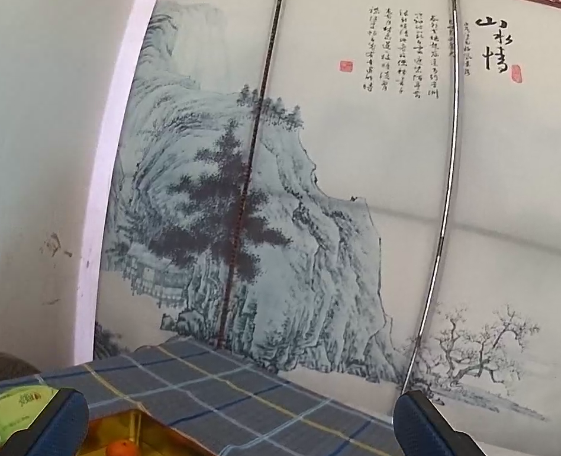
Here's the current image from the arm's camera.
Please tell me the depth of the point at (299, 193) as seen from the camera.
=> 89 centimetres
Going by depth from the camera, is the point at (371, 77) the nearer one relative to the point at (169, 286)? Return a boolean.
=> true
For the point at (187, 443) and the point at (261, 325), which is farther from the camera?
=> the point at (261, 325)
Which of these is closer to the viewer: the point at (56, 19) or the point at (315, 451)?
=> the point at (315, 451)
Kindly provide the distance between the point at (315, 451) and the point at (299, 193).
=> 59 centimetres
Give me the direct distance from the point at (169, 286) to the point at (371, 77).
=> 79 centimetres
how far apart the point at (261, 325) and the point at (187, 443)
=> 54 centimetres
